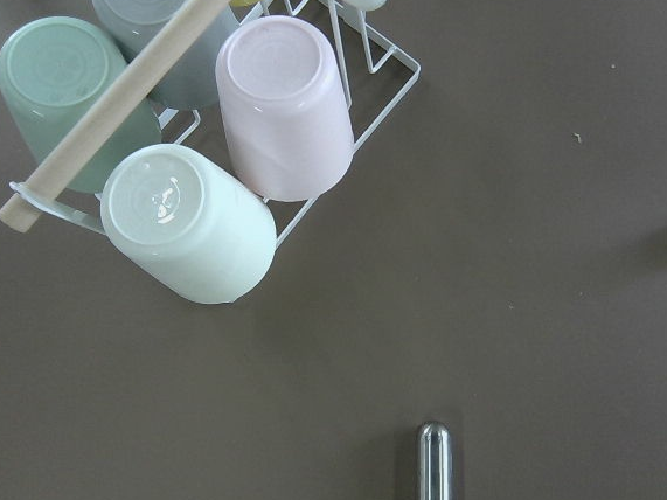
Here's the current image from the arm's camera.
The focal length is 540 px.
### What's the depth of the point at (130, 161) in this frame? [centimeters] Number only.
25.0

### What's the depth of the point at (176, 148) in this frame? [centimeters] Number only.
25.0

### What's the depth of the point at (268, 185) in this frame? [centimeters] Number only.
30.3

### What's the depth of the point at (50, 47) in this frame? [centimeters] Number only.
25.8

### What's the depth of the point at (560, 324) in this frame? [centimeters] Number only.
38.9

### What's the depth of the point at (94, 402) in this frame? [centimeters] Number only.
39.4

